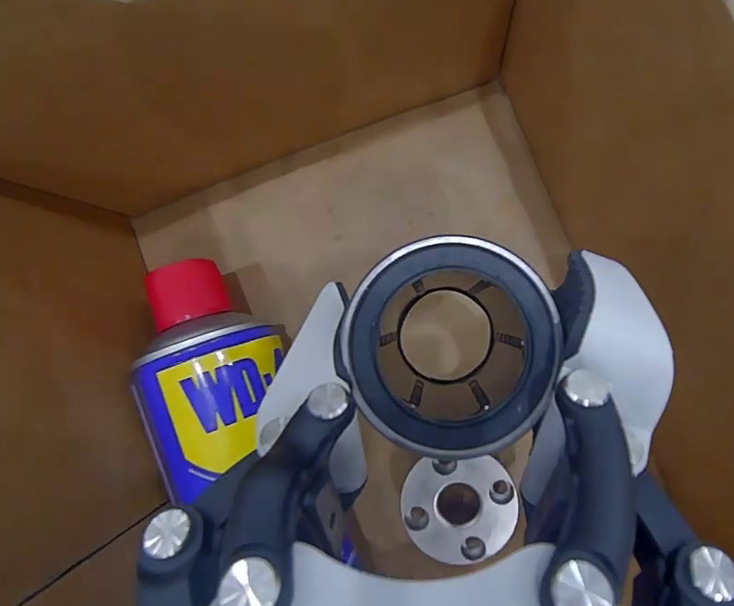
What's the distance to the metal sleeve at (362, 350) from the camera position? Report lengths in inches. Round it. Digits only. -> 4
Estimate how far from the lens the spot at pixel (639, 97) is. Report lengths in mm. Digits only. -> 113
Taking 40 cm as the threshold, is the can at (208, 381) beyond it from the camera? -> No
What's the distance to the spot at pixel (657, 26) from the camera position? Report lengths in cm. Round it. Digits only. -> 9
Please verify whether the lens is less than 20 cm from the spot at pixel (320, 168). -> No
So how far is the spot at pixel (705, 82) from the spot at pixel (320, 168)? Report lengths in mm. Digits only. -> 189
